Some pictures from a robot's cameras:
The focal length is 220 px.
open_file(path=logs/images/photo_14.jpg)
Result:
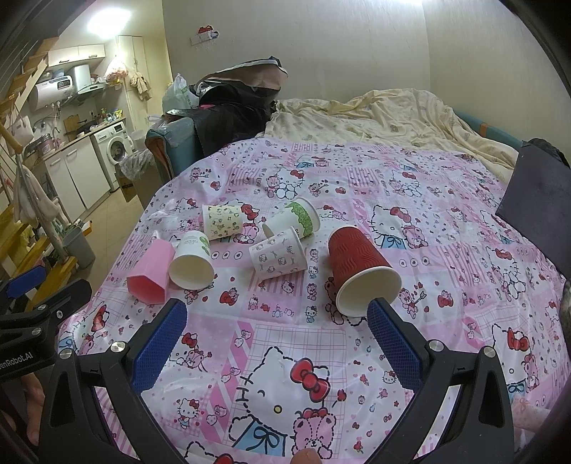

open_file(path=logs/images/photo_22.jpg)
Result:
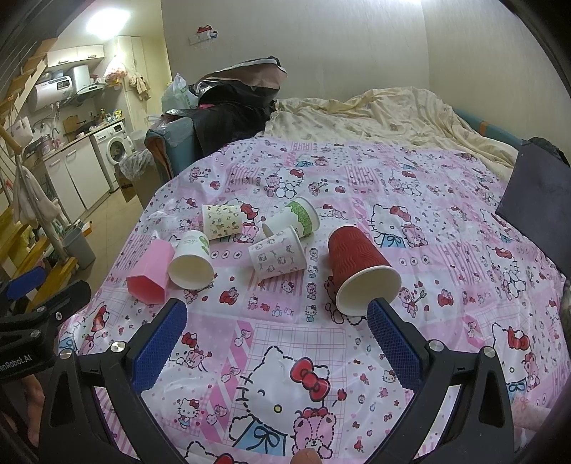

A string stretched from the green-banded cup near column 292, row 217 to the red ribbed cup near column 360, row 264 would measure 153 mm.
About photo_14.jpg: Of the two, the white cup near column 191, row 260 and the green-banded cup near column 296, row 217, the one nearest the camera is the white cup.
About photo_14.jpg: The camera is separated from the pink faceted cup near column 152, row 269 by 276 mm.
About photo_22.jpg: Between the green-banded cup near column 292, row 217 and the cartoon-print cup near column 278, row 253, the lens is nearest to the cartoon-print cup.
